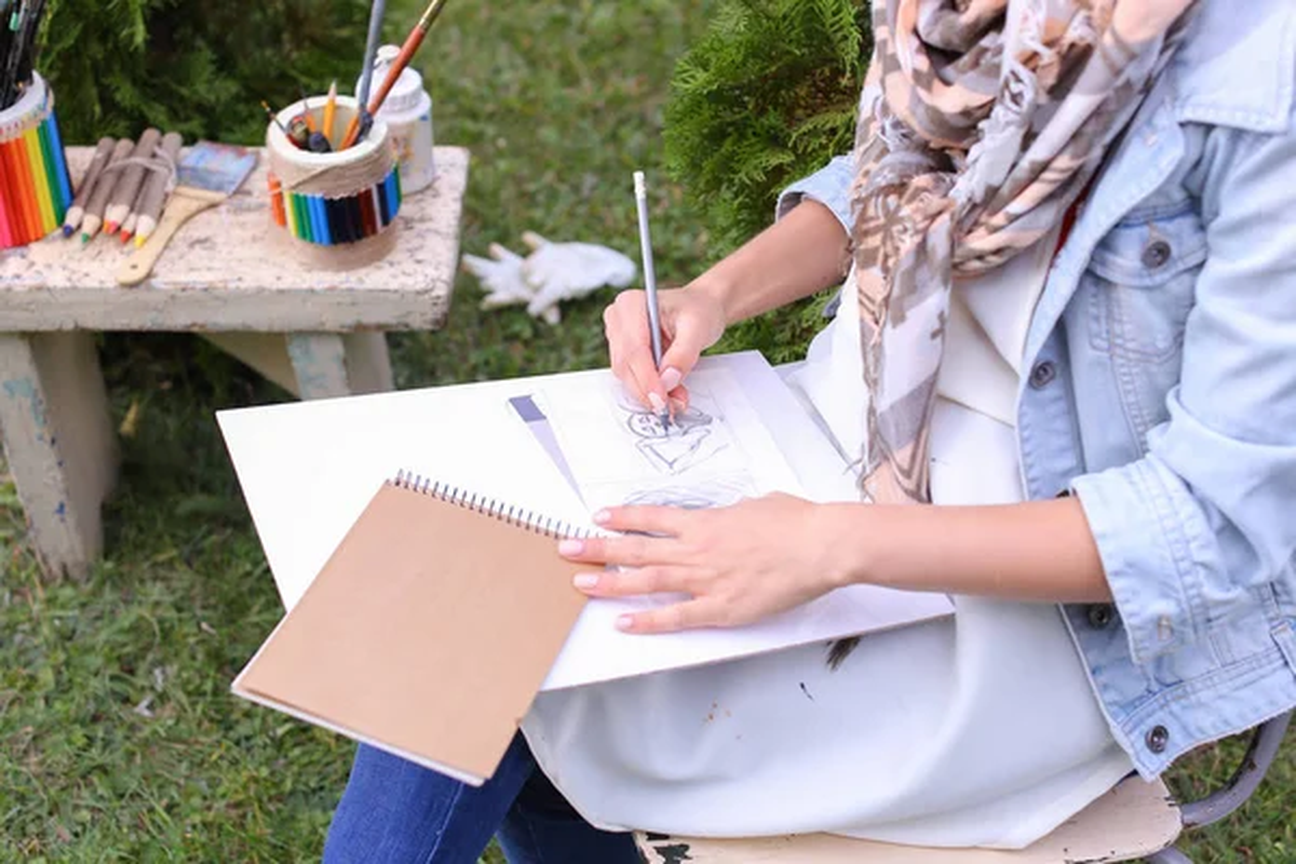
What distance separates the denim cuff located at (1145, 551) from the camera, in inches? 46.9 in
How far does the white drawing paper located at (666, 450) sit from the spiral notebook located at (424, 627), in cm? 21.9 cm
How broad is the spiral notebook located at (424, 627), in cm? 15.5 cm
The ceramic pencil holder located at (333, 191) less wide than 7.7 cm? no
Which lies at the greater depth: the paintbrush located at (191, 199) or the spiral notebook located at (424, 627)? the paintbrush
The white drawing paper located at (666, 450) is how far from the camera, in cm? 137.9 cm
